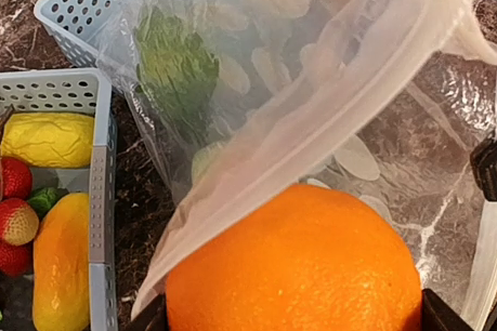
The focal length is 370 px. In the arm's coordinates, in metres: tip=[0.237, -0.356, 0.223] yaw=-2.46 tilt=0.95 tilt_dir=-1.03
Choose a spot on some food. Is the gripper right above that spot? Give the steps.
Food: at (308, 288)
Going straight down, the gripper lands at: (296, 314)
Error right in the image ≈ -0.003 m
Error up in the image ≈ 0.006 m
Image right, in the arm's axes = (cos(yaw), sin(yaw)) = (cos(-2.46), sin(-2.46)) = (-0.777, -0.630)
Image up, in the arm's axes = (-sin(yaw), cos(yaw)) = (0.630, -0.777)
Move = error right * image right + error up * image up = -0.003 * (-0.777, -0.630) + 0.006 * (0.630, -0.777) = (0.006, -0.003) m
Goal = tip + move = (0.237, -0.356) + (0.006, -0.003) = (0.243, -0.359) m
Length of the move = sqrt(0.006^2 + (-0.003)^2) = 0.007 m
Lined up (within 0.02 m)? 0.007 < 0.02, so yes
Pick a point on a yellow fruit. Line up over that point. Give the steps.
Yellow fruit: at (62, 261)
Going straight down, the gripper lands at: (296, 314)
Error right in the image ≈ -0.135 m
Error up in the image ≈ 0.021 m
Image right, in the arm's axes = (cos(yaw), sin(yaw)) = (cos(-2.46), sin(-2.46)) = (-0.777, -0.630)
Image up, in the arm's axes = (-sin(yaw), cos(yaw)) = (0.630, -0.777)
Move = error right * image right + error up * image up = -0.135 * (-0.777, -0.630) + 0.021 * (0.630, -0.777) = (0.118, 0.069) m
Goal = tip + move = (0.237, -0.356) + (0.118, 0.069) = (0.355, -0.287) m
Length of the move = sqrt(0.118^2 + 0.069^2) = 0.137 m
Lined up already (within 0.02 m)? 0.137 >= 0.02, so no
